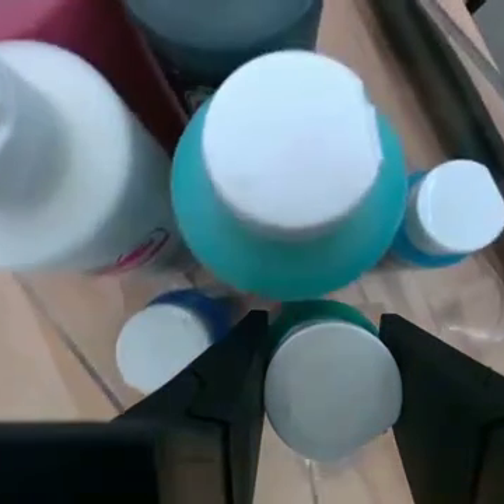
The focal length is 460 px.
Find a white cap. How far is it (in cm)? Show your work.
Position in the image: (332, 373)
Endpoints: (274, 425), (387, 350)
Size in pixels = sqrt((387 - 274)^2 + (425 - 350)^2) = 136 px
Actual size ≈ 2.5 cm
Depth = focal length * actual size / size in pixels = 460 * 2.5 / 136 = 8.5 cm
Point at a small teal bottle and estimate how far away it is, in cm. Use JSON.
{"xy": [289, 163], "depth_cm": 6.2}
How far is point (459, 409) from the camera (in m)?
0.067
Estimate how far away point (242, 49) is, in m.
0.098
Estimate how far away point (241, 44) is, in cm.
9.7
